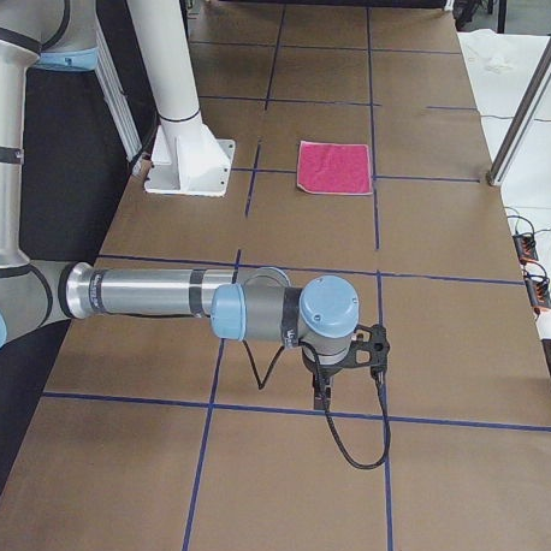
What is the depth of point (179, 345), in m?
1.104
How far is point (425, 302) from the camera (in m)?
1.184
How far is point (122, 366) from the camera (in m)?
1.080
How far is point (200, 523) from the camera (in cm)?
88.4
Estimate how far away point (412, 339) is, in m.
1.118
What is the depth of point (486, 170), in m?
1.451
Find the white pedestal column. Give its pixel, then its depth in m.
(185, 158), 1.362 m
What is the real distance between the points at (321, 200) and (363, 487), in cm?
83.5
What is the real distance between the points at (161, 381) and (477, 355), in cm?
76.7
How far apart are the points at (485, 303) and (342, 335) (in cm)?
75.5
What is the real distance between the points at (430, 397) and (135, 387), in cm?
69.0
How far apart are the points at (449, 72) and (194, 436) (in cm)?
169.5
